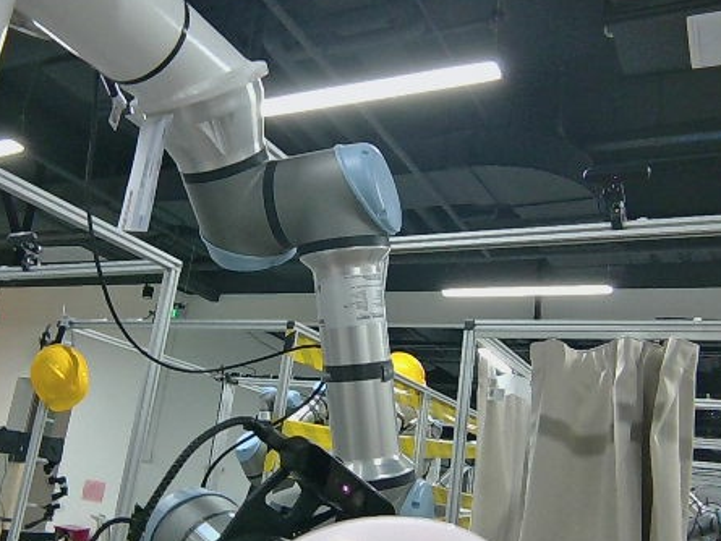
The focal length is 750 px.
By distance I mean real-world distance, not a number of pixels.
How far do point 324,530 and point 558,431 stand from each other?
6.371ft

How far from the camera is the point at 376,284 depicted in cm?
92.0

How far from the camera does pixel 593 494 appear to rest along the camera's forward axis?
1.913 meters

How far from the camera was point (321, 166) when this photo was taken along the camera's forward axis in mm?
913

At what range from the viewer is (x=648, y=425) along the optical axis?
189.6 cm

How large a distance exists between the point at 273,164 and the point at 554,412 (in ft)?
4.543

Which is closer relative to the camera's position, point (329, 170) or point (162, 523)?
point (162, 523)

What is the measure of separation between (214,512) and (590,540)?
1483 millimetres

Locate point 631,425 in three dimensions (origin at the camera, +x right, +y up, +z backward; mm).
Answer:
(679, -390, -1893)

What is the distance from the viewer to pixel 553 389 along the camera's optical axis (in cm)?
207.4

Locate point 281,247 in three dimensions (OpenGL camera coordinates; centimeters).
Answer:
(-10.0, 2.9, -93.9)

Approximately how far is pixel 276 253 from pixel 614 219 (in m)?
0.820

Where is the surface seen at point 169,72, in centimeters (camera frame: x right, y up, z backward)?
(-20.8, 21.5, -82.0)

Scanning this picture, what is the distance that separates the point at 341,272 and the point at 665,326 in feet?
4.460

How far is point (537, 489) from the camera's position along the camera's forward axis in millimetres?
1996

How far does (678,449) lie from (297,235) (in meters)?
1.327

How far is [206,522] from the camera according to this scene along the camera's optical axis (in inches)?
25.00

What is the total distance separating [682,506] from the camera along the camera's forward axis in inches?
70.46

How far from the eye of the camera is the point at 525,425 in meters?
2.479
